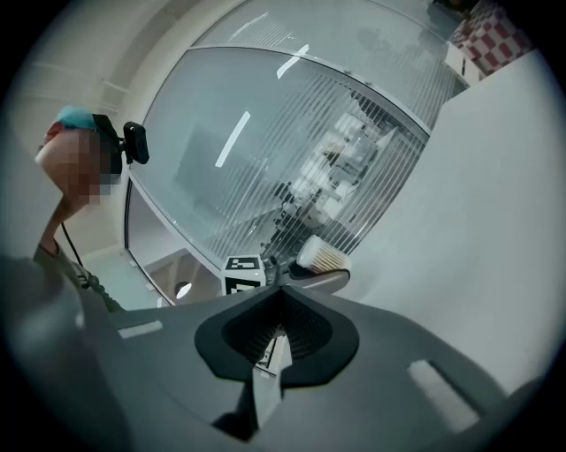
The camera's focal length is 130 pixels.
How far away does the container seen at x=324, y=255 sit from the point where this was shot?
Approx. 19.0 cm.
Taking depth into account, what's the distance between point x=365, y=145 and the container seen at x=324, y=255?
Approx. 46.5 cm.
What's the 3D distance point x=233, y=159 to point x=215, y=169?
Approx. 10.4 cm.
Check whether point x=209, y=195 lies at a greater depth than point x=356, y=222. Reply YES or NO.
YES.
